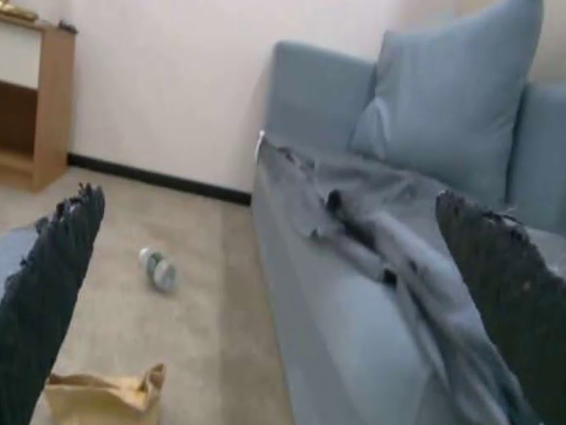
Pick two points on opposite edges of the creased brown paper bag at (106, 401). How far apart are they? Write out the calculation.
Physical size ~ 16.5 cm
Edge pixels: (50, 407), (159, 397)
Size in pixels = sqrt((159 - 50)**2 + (407 - 397)**2) = 109 px
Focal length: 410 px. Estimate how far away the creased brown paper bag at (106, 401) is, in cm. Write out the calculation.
Depth = focal length * physical size / size in pixels = 410 * 16.5 / 109 = 62.1 cm
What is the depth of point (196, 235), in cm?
146.8
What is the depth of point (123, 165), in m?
1.841
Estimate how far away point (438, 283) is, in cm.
38.5
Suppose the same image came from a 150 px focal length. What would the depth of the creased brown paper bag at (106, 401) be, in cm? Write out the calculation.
Depth = focal length * physical size / size in pixels = 150 * 16.5 / 109 = 22.7 cm
